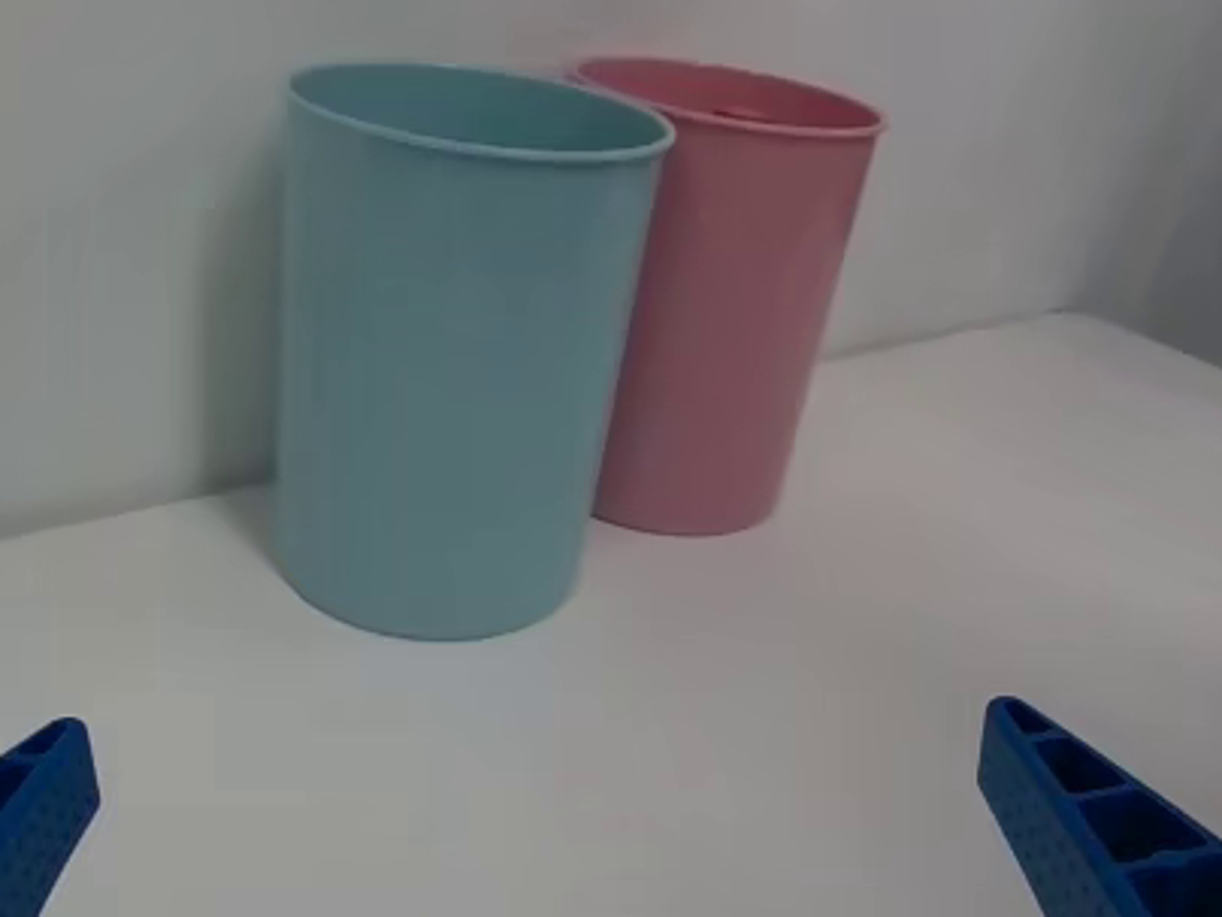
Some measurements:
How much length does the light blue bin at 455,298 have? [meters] 0.265 m
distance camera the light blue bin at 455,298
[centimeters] 45.2 cm
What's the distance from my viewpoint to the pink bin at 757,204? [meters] 0.550 m
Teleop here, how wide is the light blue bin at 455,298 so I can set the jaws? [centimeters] 14.3 cm
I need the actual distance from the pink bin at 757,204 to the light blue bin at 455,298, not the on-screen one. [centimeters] 17.3 cm
